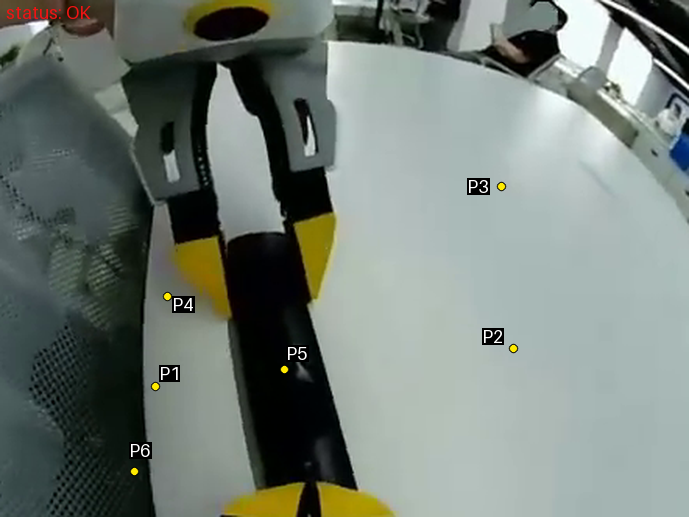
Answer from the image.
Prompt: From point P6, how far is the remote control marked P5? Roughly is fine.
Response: 0.09 m

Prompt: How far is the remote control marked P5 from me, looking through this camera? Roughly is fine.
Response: 0.13 m

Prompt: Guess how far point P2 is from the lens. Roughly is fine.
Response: 0.18 m

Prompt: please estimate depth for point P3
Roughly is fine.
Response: 0.29 m

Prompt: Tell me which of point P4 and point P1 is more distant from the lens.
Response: point P4

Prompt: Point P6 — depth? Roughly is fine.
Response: 0.11 m

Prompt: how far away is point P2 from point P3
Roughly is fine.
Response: 0.18 m

